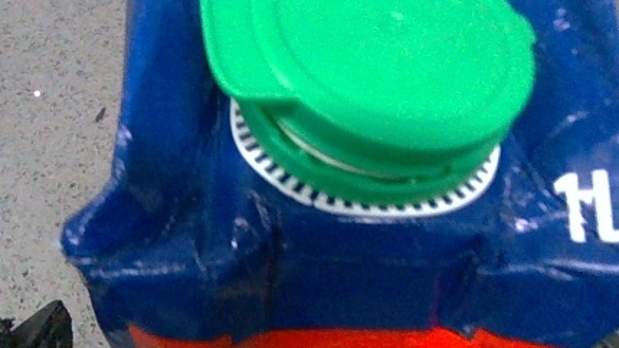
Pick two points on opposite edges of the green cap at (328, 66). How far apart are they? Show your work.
Physical span ≈ 3.2 cm
Edge pixels: (210, 66), (534, 66)
Span in pixels = 534 − 210 = 324 px
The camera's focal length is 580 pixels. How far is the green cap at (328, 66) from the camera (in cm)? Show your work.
Depth = focal length × physical span ÷ span in pixels = 580 × 3.2 ÷ 324 = 5.7 cm
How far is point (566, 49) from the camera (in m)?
0.065
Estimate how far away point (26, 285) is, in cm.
25.4
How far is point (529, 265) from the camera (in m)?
0.060
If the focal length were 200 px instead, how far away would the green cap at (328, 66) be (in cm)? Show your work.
Depth = focal length × physical span ÷ span in pixels = 200 × 3.2 ÷ 324 = 2.0 cm
